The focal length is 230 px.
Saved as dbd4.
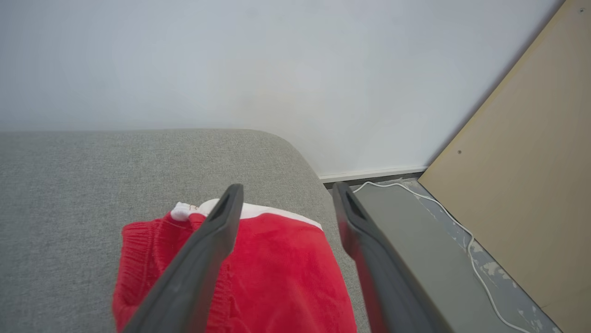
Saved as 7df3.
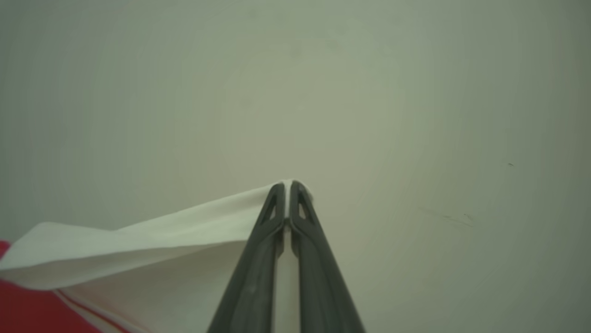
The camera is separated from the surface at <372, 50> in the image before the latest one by 49.4 cm.
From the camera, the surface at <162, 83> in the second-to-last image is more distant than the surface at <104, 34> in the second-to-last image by 7.2 cm.
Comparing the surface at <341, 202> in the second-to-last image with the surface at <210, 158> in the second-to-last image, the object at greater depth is the surface at <210, 158> in the second-to-last image.
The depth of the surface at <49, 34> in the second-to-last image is 27.5 cm.
